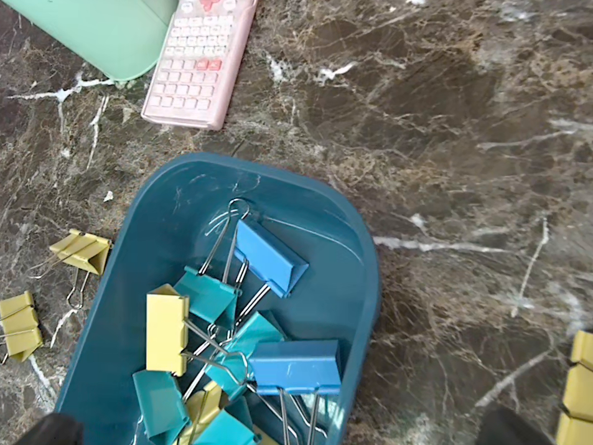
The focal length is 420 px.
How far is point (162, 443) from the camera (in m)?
0.259
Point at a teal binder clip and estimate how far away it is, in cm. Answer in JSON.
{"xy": [162, 409], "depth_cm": 26.4}
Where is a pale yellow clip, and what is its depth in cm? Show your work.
Position in the image: (17, 315)
Endpoints: (13, 297), (27, 359)
Size in pixels = √((27 − 13)² + (359 − 297)²) = 64 px
Actual size ≈ 5.3 cm
Distance from the camera = focal length × actual size ÷ size in pixels = 420 × 5.3 ÷ 64 = 34.8 cm
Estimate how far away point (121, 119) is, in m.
0.395
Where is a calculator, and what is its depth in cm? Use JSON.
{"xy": [196, 71], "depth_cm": 34.4}
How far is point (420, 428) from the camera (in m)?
0.225
